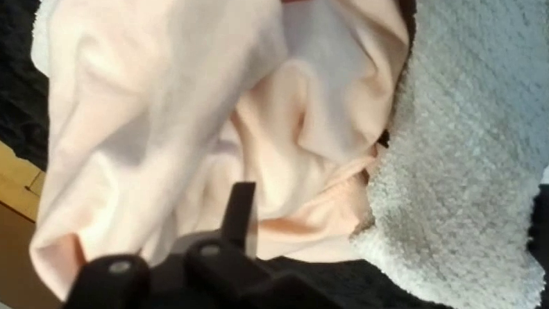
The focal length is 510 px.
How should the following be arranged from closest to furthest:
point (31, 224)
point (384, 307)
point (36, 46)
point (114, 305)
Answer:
point (114, 305) → point (36, 46) → point (384, 307) → point (31, 224)

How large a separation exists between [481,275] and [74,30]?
0.538ft

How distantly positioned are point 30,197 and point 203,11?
0.394m

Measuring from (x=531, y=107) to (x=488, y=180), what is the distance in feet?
0.084

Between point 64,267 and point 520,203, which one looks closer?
point 520,203

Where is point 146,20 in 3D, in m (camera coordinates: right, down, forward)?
(-0.044, -0.047, 0.177)

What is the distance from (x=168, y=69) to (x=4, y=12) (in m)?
0.253

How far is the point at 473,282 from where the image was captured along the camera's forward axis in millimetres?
162

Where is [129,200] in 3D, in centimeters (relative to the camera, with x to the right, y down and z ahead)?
(-4.9, 1.5, 17.6)

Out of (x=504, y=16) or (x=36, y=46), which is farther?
(x=36, y=46)

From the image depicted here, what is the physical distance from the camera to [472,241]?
0.525 feet

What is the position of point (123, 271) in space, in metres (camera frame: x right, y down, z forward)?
(-0.031, 0.024, 0.108)

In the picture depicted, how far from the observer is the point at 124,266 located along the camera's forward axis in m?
0.110

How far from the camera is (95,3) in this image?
183mm

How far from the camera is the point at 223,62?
0.174 metres

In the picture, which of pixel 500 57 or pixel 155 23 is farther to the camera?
pixel 155 23

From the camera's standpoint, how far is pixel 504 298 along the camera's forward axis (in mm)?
160

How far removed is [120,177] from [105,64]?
4.2 cm

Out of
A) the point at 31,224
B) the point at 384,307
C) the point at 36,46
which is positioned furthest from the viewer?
the point at 31,224

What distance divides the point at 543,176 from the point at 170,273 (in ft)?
0.381

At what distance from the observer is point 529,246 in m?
0.156

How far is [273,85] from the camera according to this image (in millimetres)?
181

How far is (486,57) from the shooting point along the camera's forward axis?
0.154 metres
